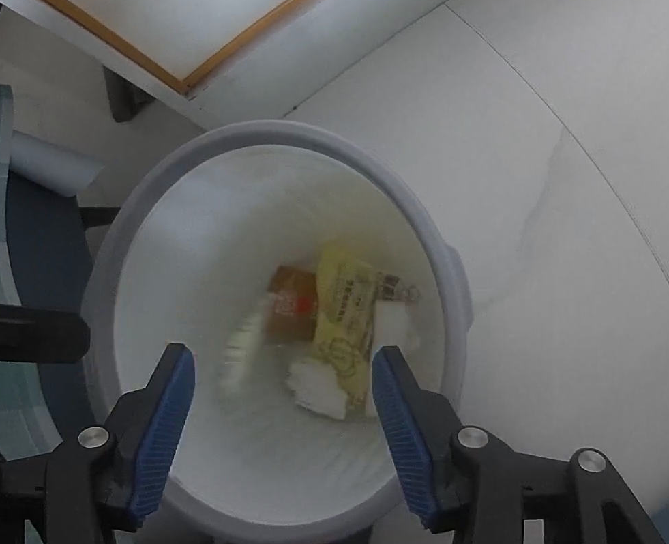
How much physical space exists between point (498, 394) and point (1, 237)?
0.422 m

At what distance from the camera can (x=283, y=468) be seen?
23.8 centimetres

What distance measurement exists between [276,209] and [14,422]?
215 mm

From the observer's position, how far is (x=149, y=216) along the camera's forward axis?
0.195 m

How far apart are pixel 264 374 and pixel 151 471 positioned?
251mm

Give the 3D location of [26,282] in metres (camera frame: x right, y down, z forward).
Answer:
(-0.232, 0.012, 0.258)

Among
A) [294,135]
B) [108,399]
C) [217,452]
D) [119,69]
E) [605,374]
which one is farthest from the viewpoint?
[605,374]

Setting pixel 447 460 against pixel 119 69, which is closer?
pixel 447 460

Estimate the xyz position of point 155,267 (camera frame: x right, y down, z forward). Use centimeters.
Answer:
(-9.9, -0.1, 21.8)

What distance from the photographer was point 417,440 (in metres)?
0.083

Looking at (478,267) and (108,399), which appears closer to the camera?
(108,399)

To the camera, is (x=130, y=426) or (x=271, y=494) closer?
(x=130, y=426)

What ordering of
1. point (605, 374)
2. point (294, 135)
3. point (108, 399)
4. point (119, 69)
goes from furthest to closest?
point (605, 374) > point (119, 69) > point (108, 399) > point (294, 135)

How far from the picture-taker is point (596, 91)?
325 millimetres

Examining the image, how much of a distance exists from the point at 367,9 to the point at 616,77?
260 mm

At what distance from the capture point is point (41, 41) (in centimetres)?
68.0

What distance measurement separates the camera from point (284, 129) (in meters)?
0.163

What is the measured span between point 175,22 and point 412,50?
0.242m

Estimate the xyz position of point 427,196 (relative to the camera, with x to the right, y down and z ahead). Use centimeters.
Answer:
(8.5, -6.7, 37.0)

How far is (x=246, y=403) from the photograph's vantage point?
293 millimetres

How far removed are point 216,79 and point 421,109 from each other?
193 millimetres

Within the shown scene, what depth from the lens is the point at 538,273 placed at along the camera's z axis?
333mm

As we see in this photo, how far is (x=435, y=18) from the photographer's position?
0.378 metres
